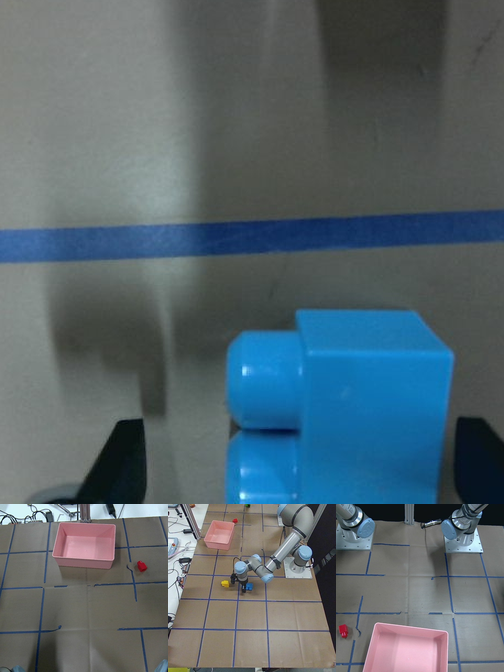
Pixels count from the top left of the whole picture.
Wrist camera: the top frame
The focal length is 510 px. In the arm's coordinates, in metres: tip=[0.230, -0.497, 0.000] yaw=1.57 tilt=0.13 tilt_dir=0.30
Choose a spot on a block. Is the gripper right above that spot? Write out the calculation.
Block: at (348, 416)
Going straight down, the gripper lands at: (302, 424)
Offset right in the picture: about 0.008 m
Offset up in the picture: about 0.022 m
Picture right, in the arm's axes = (cos(yaw), sin(yaw)) = (cos(1.57), sin(1.57)) = (0.001, 1.000)
Picture up, in the arm's axes = (-sin(yaw), cos(yaw)) = (-1.000, 0.001)
Move = offset right * picture right + offset up * picture up = 0.008 * (0.001, 1.000) + 0.022 * (-1.000, 0.001) = (-0.022, 0.008) m
Target = tip + move = (0.230, -0.497) + (-0.022, 0.008) = (0.208, -0.489) m
Length of the move = sqrt((-0.022)^2 + 0.008^2) = 0.023 m
Lined up (within 0.02 m)? 0.023 >= 0.02, so no
